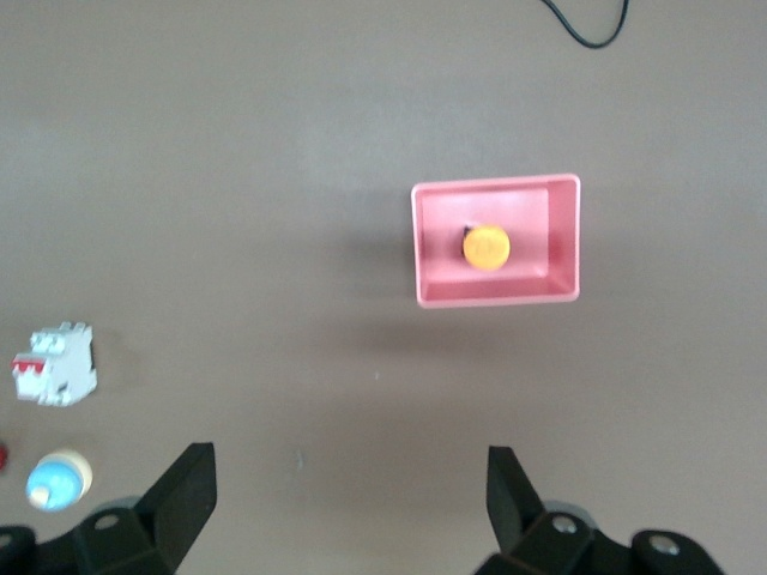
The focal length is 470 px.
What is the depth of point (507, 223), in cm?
47.1
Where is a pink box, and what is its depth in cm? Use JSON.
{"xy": [536, 209], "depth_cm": 46.6}
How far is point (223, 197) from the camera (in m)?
0.486
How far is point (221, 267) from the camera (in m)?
0.501
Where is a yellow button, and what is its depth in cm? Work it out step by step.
Location: (485, 242)
Edge pixels: (463, 247), (509, 247)
Span in pixels = 509 - 463 = 46 px
True span: about 4.0 cm
Distance = focal length * true span / span in pixels = 470 * 4.0 / 46 = 40.9 cm
